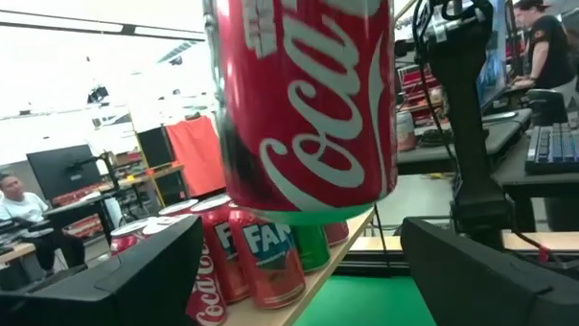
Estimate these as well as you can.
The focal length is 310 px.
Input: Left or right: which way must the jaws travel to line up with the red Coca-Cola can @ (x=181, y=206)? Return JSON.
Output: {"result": "left"}
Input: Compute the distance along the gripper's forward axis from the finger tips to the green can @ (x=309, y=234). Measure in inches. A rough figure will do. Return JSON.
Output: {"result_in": 9}
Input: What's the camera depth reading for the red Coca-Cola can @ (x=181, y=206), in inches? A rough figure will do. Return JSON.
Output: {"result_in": 16}
